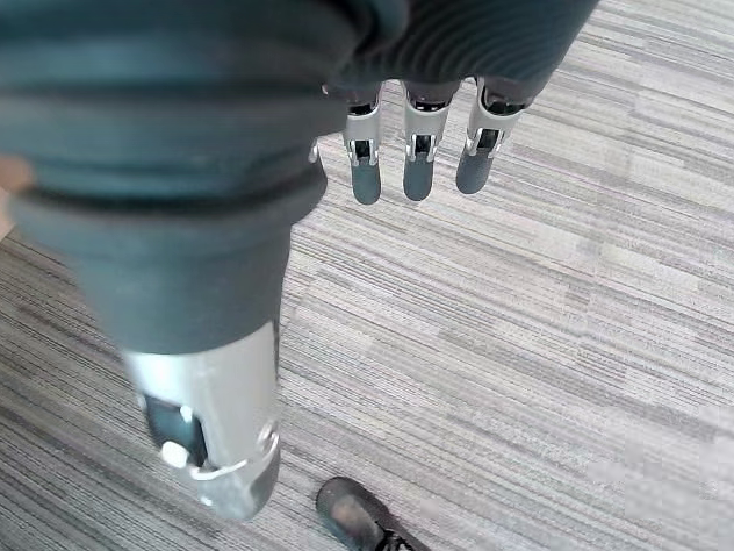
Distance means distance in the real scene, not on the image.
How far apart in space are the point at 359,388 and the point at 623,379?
13.91 inches

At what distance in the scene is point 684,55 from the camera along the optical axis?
2.550 feet

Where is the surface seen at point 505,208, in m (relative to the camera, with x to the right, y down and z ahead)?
(0.226, -0.108, 0.623)

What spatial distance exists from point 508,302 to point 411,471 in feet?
0.90

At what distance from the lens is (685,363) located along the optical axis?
516mm

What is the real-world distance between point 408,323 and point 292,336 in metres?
0.17

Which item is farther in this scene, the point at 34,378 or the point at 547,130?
the point at 547,130

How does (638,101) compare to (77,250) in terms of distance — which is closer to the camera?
(77,250)

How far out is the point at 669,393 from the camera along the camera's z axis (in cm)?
49.8

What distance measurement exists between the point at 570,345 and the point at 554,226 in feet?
0.64

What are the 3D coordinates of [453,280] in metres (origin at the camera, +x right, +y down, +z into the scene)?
(0.131, 0.009, 0.565)

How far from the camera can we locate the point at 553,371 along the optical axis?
0.51 metres

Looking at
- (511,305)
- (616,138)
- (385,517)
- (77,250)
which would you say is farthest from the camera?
(616,138)

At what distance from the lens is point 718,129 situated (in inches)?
27.47

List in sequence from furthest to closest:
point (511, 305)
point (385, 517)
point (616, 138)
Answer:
point (616, 138)
point (511, 305)
point (385, 517)

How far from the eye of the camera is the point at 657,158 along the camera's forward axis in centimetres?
66.9

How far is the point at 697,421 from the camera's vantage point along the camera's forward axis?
1.590ft

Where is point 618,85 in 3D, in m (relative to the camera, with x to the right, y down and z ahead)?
(0.477, -0.360, 0.744)

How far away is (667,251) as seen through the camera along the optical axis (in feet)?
1.93

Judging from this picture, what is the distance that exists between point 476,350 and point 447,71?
0.49m

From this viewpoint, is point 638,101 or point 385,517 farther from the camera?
point 638,101

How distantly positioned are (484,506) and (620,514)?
0.527 feet

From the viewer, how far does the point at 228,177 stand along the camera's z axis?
0.149 feet
